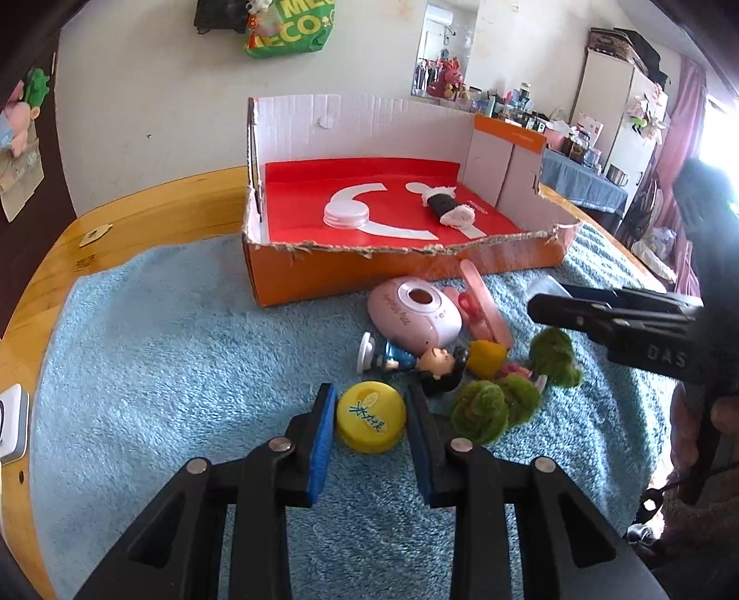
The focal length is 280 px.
[request] From where the camera stands, is the small figurine located at [416, 363] or the pink clip located at [481, 307] closer? Tell me briefly.
[reply] Looks like the small figurine.
[request] From where the camera stands, is the yellow toy located at [485, 356] or pixel [305, 141] closer? Tell me briefly.
[reply] Looks like the yellow toy located at [485, 356].
[request] From where the camera stands, is the round wooden table located at [148, 208] or pixel [389, 310] closer? Tell me briefly.
[reply] Looks like pixel [389, 310].
[request] From where the camera stands, is pixel [502, 183] or the pink round gadget located at [414, 312] closer? Tell me briefly.
[reply] Looks like the pink round gadget located at [414, 312].
[request] From where the camera stands, is pixel [205, 170] or pixel [336, 214] closer? Tell me briefly.
[reply] Looks like pixel [336, 214].
[request] From where the camera stands, is pixel [499, 365] or the yellow cap located at [372, 418] closer? Tell me briefly.
[reply] Looks like the yellow cap located at [372, 418].
[request] depth from camera for pixel [403, 465]
(Unit: meters) Tell me briefly.
[reply] Estimated at 0.109 m.
[request] Checking: how far is pixel [403, 465] from pixel [205, 170] in meters? Tell me briefly.
[reply] Straight line: 1.391 m.
